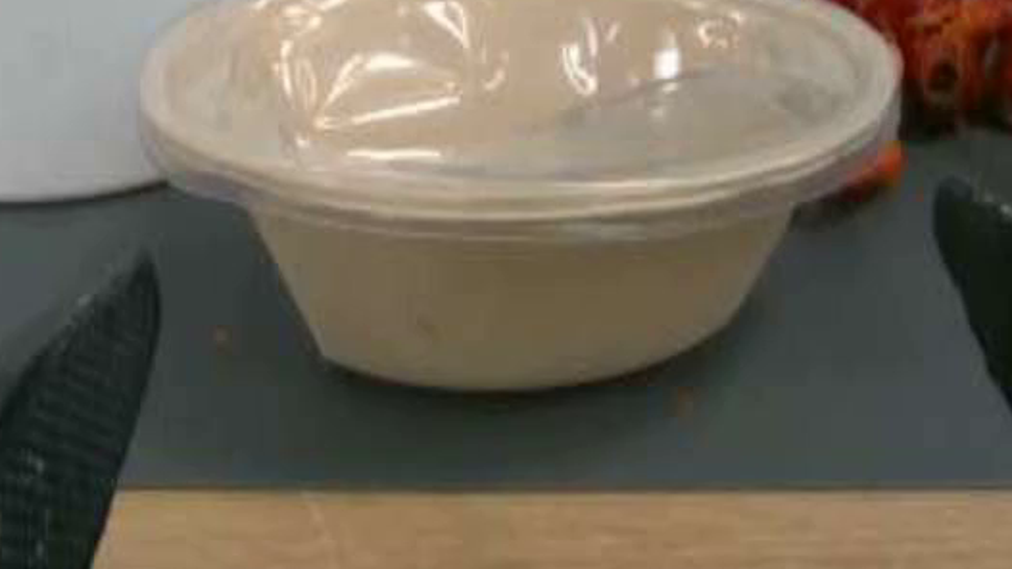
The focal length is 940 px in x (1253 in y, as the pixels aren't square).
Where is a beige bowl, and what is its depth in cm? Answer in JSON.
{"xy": [504, 187], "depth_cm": 19.5}
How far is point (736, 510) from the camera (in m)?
0.226
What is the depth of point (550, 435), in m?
0.246
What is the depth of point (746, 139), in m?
0.248
